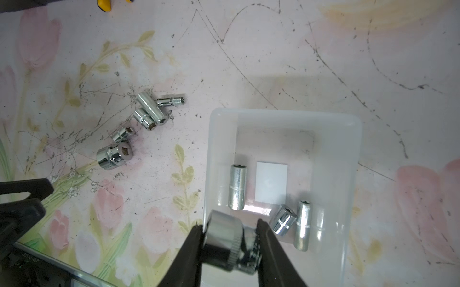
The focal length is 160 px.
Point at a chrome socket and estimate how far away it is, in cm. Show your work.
Location: (112, 156)
Endpoints: (110, 145), (119, 165)
Size in pixels = √((119 − 110)² + (165 − 145)²) = 22 px
Actual size ≈ 2.9 cm
Distance from the camera = focal length × actual size ÷ size in pixels = 160 × 2.9 ÷ 22 = 21.1 cm
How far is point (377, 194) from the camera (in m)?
0.169
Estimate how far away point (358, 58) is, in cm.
16.9
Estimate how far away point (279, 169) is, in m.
0.190
